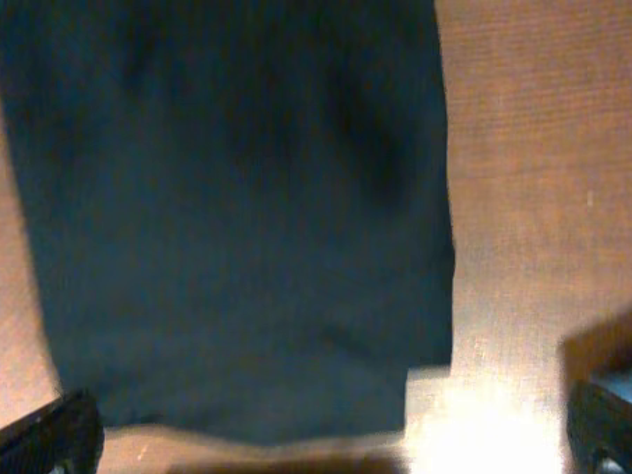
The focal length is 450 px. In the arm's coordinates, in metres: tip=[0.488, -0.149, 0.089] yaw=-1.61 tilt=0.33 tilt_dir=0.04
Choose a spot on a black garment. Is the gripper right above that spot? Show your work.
Black garment: at (228, 124)
Where the gripper would land: (322, 316)
Gap right in the image ≈ -0.036 m
Gap up in the image ≈ 0.075 m
Image right, in the arm's axes = (cos(yaw), sin(yaw)) = (cos(-1.61), sin(-1.61)) = (-0.039, -0.999)
Image up, in the arm's axes = (-sin(yaw), cos(yaw)) = (0.999, -0.039)
Move = gap right · image right + gap up · image up = -0.036 · (-0.039, -0.999) + 0.075 · (0.999, -0.039) = (0.076, 0.033) m
New position = tip + move = (0.488, -0.149) + (0.076, 0.033) = (0.564, -0.116) m
Distance to move = √(0.076² + 0.033²) = 0.083 m
Lined up (within 0.02 m)? 0.083 ≥ 0.02, so no
